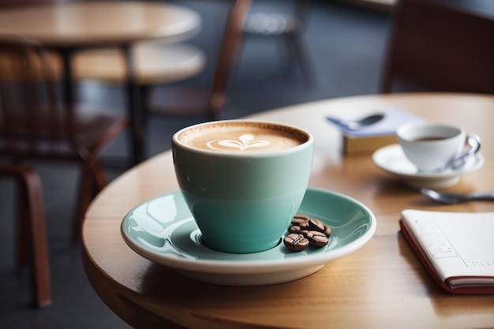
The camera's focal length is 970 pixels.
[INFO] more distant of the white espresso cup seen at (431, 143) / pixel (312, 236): the white espresso cup seen at (431, 143)
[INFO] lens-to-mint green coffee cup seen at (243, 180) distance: 25 inches
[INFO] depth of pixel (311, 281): 26 inches
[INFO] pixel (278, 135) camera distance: 27 inches
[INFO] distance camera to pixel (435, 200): 31 inches
